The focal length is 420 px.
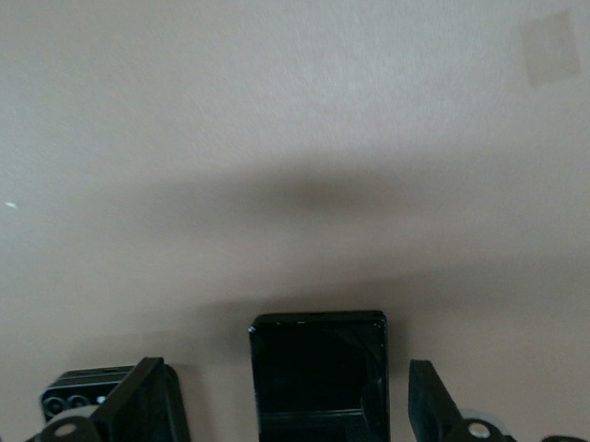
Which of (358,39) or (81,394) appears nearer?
(358,39)

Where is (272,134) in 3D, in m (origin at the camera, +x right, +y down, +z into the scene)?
(-0.011, -0.043, 0.204)

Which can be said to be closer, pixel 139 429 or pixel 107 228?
pixel 139 429

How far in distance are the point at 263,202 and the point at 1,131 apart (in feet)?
0.457

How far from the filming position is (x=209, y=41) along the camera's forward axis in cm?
19.7

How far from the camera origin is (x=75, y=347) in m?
0.240

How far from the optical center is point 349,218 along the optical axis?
0.209m

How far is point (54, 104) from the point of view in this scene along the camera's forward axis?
0.692 ft

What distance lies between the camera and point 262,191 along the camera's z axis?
0.210 m

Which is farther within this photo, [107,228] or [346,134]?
[107,228]

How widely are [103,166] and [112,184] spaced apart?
1.0 cm

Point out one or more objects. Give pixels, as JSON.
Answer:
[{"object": "flip phone", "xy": [80, 402]}]

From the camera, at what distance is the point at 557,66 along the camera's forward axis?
0.184 meters

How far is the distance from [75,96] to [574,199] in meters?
0.252

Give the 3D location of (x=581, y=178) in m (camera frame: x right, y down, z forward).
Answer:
(0.139, -0.021, 0.193)

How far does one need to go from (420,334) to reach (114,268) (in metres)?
0.168

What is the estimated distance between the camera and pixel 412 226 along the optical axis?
0.677 feet

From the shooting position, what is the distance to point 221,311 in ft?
0.743
